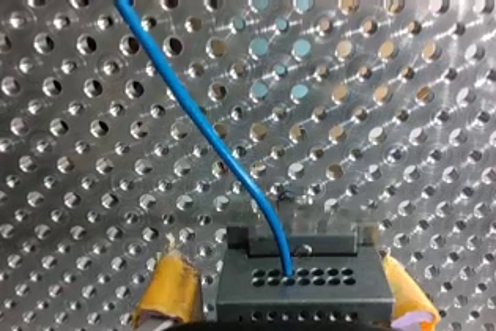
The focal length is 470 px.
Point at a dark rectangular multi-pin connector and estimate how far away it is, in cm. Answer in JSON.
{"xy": [336, 290], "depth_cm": 11.4}
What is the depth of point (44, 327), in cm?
29.8
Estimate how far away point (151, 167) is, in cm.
25.2
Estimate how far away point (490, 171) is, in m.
0.25
